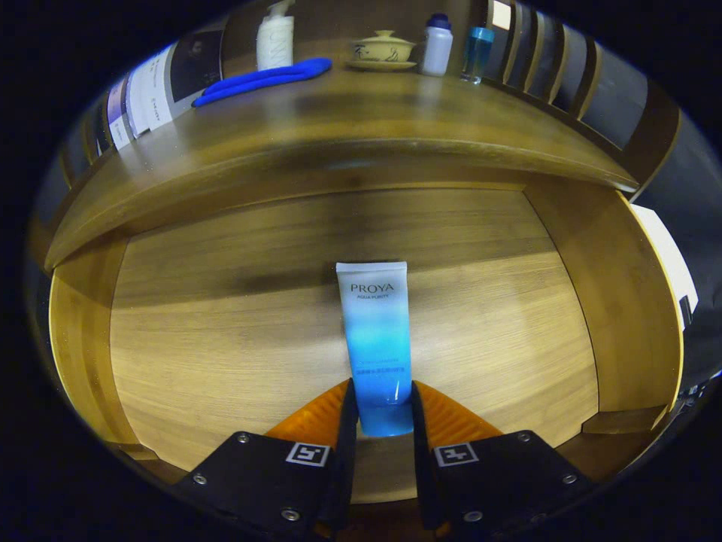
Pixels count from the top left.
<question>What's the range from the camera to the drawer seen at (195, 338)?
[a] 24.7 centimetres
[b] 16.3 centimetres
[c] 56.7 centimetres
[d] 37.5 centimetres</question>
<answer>b</answer>
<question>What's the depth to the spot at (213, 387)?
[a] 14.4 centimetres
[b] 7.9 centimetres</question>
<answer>a</answer>
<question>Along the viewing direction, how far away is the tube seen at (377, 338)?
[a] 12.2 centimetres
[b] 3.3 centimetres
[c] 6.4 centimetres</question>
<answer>a</answer>
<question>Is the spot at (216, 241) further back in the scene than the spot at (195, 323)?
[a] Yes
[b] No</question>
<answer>a</answer>
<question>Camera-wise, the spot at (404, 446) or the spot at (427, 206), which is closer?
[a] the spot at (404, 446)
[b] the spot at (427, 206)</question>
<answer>a</answer>
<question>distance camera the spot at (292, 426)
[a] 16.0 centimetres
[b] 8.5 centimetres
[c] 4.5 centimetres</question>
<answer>b</answer>
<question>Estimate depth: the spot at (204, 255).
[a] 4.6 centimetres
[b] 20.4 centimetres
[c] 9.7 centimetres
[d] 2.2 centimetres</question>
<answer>b</answer>
